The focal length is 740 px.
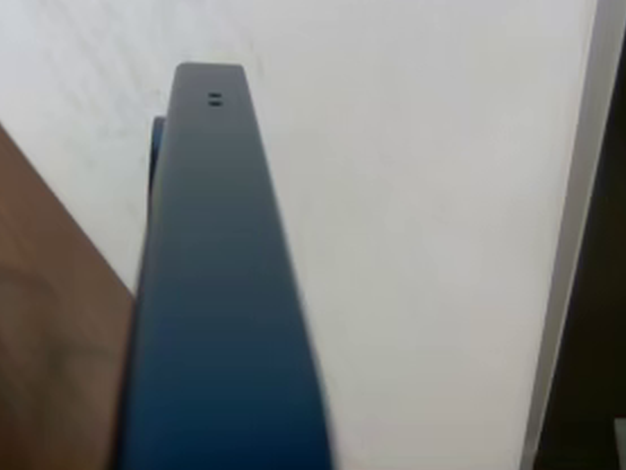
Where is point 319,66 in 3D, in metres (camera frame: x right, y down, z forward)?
(0.002, -0.094, 0.418)

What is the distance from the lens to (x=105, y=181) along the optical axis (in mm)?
517

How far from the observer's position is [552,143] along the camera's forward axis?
0.472m

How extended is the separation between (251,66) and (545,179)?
0.209 m

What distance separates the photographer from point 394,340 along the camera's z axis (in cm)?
71.8

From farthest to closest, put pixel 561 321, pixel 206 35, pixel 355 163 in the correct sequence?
1. pixel 561 321
2. pixel 355 163
3. pixel 206 35

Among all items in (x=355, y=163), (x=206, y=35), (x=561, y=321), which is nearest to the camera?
(x=206, y=35)

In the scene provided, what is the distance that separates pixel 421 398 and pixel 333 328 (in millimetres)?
192

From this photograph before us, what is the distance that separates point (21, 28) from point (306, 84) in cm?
16.6

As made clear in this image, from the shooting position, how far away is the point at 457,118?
454 mm

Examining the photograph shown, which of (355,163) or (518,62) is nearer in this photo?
(518,62)

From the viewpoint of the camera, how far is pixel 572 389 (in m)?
0.960

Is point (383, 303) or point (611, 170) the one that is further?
point (383, 303)

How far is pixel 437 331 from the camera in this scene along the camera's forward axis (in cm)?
69.5

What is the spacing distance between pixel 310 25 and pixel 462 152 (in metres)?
0.139

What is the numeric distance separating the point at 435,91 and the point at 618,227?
29.6 cm

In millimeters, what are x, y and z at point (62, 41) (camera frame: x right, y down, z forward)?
(-143, -111, 404)

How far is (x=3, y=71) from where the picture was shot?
0.423 metres

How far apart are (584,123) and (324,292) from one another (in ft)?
0.849

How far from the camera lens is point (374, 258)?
59.4 centimetres

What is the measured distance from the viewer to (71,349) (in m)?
0.545

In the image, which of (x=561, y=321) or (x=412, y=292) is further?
(x=561, y=321)

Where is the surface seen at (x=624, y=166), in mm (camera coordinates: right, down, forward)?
(223, -50, 582)
